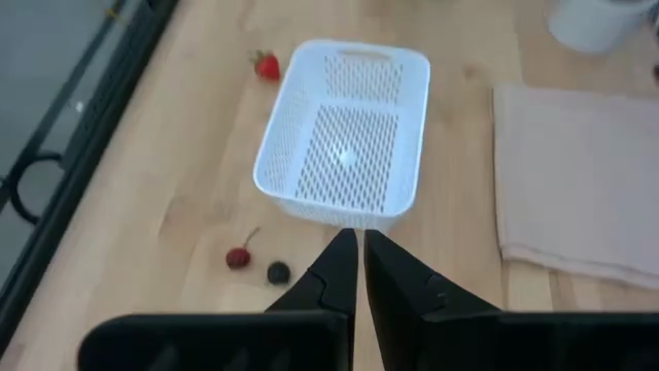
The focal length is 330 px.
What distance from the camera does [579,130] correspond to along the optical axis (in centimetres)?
40.7

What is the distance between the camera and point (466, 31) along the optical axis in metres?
0.492

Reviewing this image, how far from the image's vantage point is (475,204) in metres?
0.376

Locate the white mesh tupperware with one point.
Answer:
(345, 134)

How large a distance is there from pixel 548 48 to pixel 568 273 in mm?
322

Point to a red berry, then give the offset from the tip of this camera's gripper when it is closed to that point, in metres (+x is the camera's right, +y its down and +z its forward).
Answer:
(239, 257), offset (-0.107, 0.052, 0.237)

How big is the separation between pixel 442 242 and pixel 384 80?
20.7 cm

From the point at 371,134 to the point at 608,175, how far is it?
10.87 inches

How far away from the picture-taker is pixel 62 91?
62.79 inches

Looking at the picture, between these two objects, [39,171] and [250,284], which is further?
[39,171]

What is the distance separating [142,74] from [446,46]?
1.469ft

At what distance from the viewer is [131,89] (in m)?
0.474

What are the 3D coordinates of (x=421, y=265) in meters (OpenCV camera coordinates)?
(0.021, 0.018, 0.079)

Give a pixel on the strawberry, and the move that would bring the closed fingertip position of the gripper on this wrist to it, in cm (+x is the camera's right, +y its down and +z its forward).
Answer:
(268, 67), offset (-9.8, -18.5, 34.7)

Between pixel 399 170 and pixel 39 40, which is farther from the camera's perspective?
pixel 39 40

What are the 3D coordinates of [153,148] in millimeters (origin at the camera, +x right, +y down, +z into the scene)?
(-232, -52, 431)

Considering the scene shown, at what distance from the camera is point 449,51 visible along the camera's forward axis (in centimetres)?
47.8

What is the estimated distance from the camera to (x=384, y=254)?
0.086 metres

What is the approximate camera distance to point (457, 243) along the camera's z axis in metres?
0.357

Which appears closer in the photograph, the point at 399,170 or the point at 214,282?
the point at 214,282

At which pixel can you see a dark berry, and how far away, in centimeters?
(278, 271), 33.7 centimeters
